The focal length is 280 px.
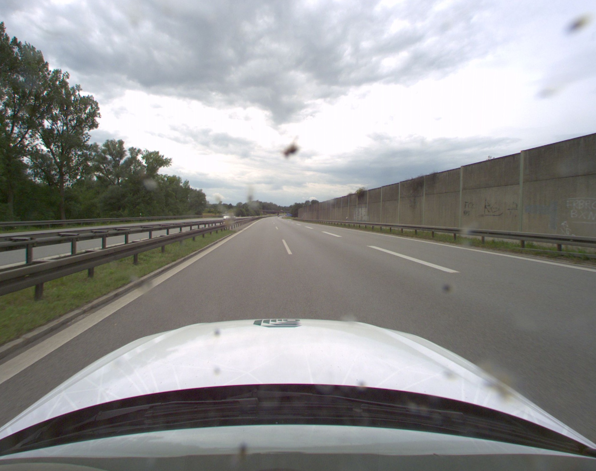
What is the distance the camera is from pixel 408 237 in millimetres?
19199

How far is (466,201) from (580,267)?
9.17 meters

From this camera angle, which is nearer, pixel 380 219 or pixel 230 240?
pixel 230 240

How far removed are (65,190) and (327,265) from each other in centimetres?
6589

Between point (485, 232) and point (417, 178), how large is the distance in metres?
10.1

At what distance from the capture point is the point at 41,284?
13.0 ft

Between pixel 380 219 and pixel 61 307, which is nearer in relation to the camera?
pixel 61 307

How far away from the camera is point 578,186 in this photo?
36.7 ft

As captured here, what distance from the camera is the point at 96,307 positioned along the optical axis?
179 inches

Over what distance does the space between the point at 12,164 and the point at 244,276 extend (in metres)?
58.1

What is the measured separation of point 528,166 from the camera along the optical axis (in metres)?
13.2

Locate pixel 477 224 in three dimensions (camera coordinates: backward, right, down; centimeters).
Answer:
(-1634, 958, -63)

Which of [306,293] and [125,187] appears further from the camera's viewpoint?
[125,187]

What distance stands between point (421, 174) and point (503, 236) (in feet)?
36.0

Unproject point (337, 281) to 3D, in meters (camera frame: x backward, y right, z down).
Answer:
(-6.63, 0.85, 1.00)

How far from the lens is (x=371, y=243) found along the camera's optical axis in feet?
49.7

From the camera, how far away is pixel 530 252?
1118 centimetres

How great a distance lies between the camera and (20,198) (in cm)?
4564

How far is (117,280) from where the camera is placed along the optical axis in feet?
19.3

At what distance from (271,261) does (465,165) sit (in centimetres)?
1386

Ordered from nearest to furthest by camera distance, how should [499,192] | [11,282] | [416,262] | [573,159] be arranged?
[11,282]
[416,262]
[573,159]
[499,192]

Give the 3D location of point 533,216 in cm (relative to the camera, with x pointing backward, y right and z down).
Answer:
(-1304, 993, -84)

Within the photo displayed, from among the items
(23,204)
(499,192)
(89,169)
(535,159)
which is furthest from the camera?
(89,169)
